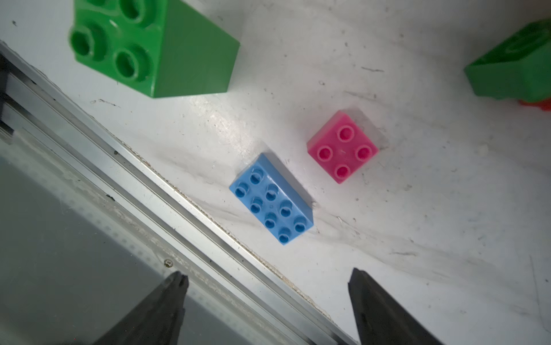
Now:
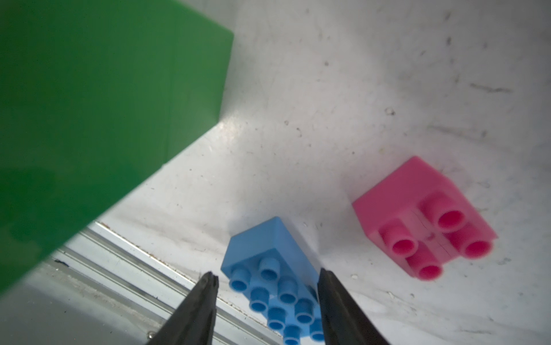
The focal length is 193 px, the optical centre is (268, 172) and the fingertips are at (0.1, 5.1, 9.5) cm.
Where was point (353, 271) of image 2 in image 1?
[312, 199]
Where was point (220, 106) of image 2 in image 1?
[229, 81]
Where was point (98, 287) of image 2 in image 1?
[133, 219]
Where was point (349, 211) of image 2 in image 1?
[305, 148]
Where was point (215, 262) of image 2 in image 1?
[219, 193]
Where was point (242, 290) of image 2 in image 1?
[242, 196]
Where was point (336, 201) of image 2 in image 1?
[297, 142]
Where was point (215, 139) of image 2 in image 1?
[224, 100]
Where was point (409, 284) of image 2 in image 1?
[350, 209]
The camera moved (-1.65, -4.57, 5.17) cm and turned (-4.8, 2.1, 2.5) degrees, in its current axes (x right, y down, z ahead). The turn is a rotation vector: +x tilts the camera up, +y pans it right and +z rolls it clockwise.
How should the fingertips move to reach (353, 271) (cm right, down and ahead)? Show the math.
Same point in image 1: (312, 199)
Lens distortion: small
With the camera's turn undone = (312, 199) rotated by (4.8, -2.1, -2.5) degrees = (305, 181)
Shift in y = 181 - 271 = -90 px
Pixels from centre = 181 - 172 = 9 px
Depth = (focal length * move down - pixels from centre * move ahead) / shift = (193 * (-4.57) - 9 * 5.17) / (-90) = (-882.01 - 46.53) / (-90) = -928.54 / (-90) = 10.3 cm
Right of the camera ~ 4.6 cm
Down from the camera ~ 4.9 cm
From the fingertips = (right, down, depth) - fingertips = (4.6, 4.9, 10.3) - (0.1, 5.1, 9.5) = (4.5, -0.2, 0.8) cm
Would closing now pinch that exact spot? maybe
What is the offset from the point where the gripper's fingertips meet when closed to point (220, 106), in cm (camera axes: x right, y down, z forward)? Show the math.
Same point in image 1: (229, 81)
Lens distortion: small, but non-square pixels can throw off triangulation
Estimated depth ~ 7.6 cm
Right of the camera ~ -1.9 cm
Down from the camera ~ -2.4 cm
From the fingertips = (right, down, depth) - fingertips = (-1.9, -2.4, 7.6) - (0.1, 5.1, 9.5) = (-2.0, -7.5, -1.9) cm
Would closing now pinch that exact spot? no
